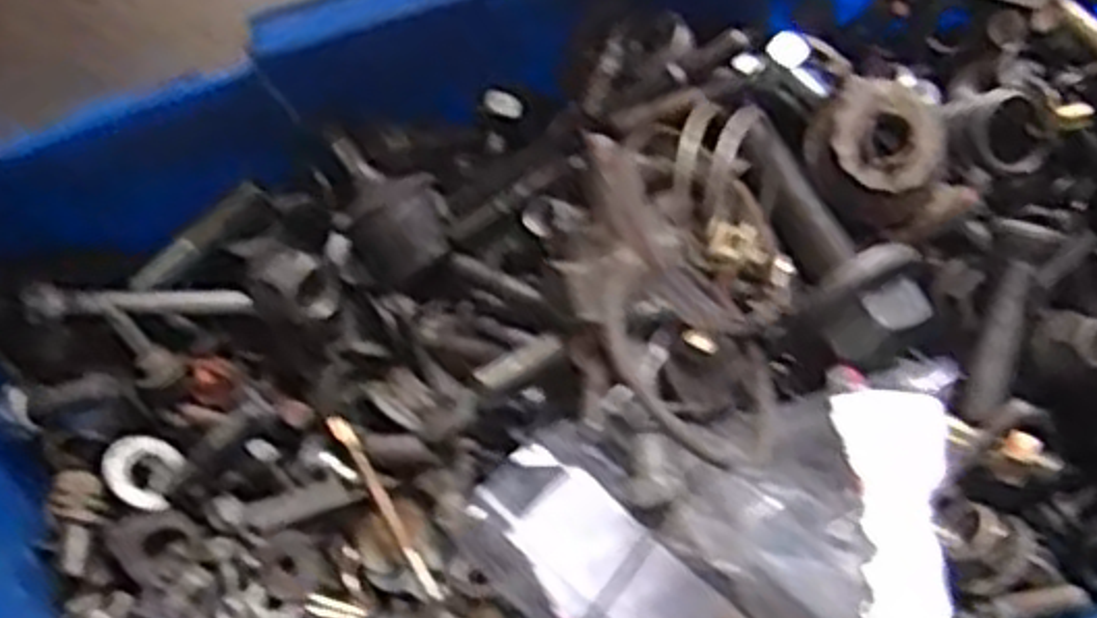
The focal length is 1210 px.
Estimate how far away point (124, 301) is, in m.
0.362
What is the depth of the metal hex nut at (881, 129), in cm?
33.2
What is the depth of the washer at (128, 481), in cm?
38.0
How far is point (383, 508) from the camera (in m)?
0.348
